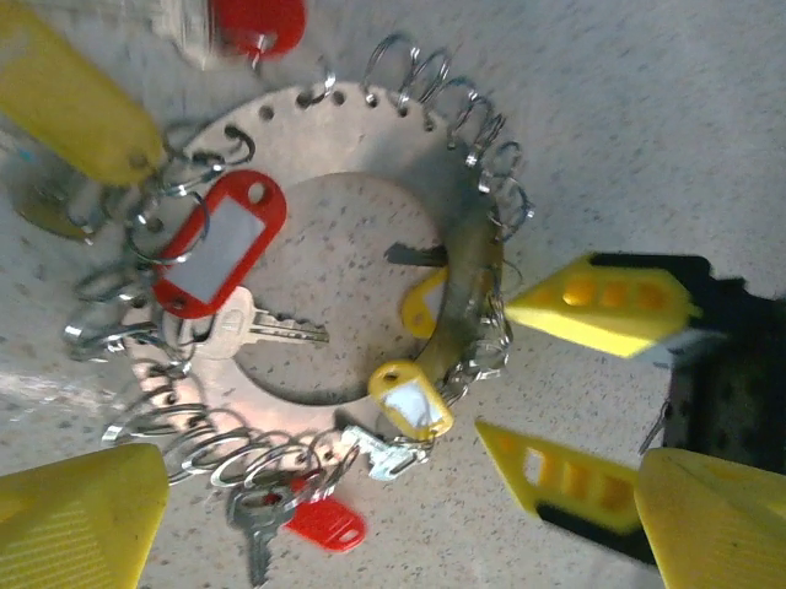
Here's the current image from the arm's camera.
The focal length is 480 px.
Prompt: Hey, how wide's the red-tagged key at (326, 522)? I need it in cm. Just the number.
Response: 1.9

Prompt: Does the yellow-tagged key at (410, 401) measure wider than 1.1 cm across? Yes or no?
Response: Yes

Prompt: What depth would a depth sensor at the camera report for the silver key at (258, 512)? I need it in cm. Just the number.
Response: 18.4

